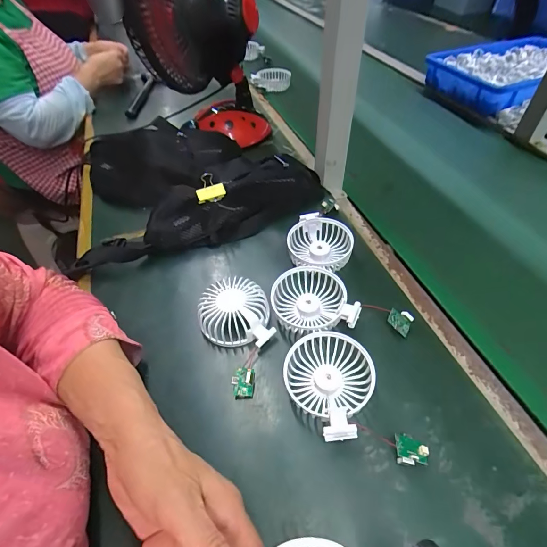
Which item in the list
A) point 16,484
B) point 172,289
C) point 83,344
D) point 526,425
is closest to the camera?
point 16,484

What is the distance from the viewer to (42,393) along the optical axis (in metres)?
0.288

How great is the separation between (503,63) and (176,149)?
847 millimetres

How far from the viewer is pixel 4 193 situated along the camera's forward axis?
3.193ft

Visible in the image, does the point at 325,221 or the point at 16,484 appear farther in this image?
the point at 325,221

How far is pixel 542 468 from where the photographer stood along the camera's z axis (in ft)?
0.986

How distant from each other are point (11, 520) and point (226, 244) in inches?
14.75

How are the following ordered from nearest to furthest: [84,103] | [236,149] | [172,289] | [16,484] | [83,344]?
[16,484], [83,344], [172,289], [236,149], [84,103]

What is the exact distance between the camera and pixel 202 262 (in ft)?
1.591

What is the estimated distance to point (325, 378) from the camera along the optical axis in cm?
34.6

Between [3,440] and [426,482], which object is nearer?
[3,440]

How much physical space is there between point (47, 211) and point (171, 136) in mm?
644

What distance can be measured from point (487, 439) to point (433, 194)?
374 millimetres

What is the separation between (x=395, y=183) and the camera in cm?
57.1

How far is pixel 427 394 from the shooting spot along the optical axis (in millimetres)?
344

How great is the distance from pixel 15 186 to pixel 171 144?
0.671 m

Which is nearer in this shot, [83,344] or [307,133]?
[83,344]

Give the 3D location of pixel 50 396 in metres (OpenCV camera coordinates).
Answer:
(-0.196, 0.108, 0.294)

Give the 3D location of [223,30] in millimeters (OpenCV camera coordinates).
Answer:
(-84, -411, 565)

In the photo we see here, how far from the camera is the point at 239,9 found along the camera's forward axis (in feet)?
1.727

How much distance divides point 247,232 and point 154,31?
1.092 feet

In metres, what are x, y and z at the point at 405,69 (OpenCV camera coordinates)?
(0.363, -0.560, 0.918)

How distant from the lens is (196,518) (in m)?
0.191
